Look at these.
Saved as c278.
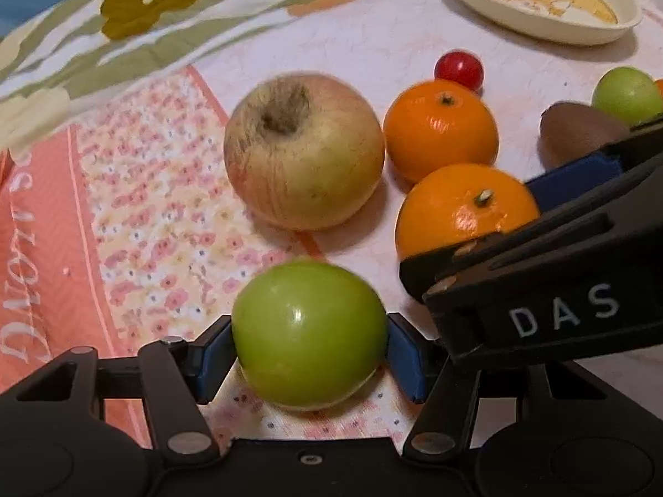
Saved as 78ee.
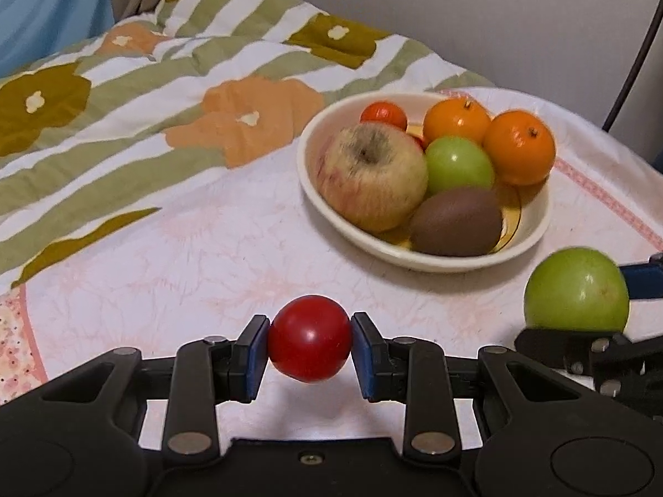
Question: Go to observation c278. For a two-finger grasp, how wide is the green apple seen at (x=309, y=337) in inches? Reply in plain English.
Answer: Best guess: 2.1 inches.

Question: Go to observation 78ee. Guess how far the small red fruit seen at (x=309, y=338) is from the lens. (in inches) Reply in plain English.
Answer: Close to 5.5 inches.

